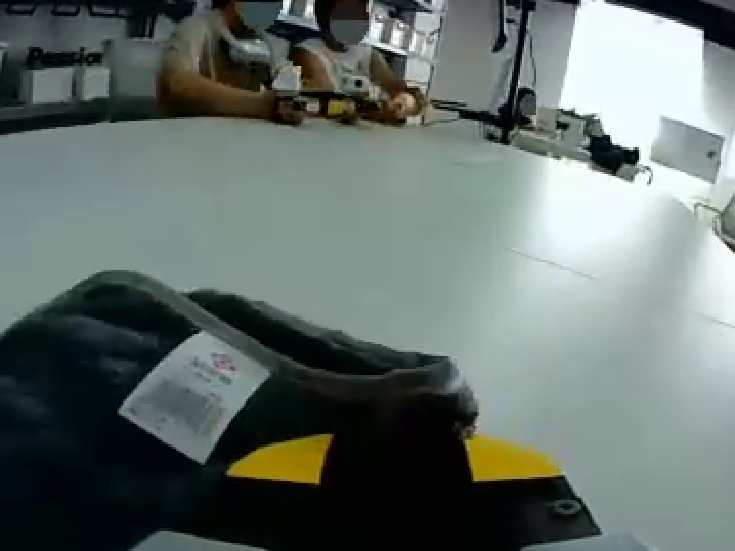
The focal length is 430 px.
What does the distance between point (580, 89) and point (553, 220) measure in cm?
545.8

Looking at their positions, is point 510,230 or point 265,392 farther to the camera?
point 510,230

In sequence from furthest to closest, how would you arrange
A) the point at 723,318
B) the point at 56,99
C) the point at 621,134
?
1. the point at 621,134
2. the point at 56,99
3. the point at 723,318

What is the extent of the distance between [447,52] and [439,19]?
1.097 m

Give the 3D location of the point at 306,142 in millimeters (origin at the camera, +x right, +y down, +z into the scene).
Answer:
(-117, -243, 769)

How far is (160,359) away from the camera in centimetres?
11.7

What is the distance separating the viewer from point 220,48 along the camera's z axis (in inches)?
45.87

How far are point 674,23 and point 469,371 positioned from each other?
615.6cm

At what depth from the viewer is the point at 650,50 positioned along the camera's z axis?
4.099 meters

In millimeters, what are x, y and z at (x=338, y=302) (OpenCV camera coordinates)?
(-17, 15, 250)

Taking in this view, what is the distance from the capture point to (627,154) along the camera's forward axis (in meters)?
2.493

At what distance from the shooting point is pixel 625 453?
0.504 feet

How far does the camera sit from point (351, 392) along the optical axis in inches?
4.54

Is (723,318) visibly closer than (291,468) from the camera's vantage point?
No

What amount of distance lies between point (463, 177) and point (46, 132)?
0.778 metres

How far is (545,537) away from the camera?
0.206 ft

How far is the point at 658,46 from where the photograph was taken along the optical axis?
4.016 meters
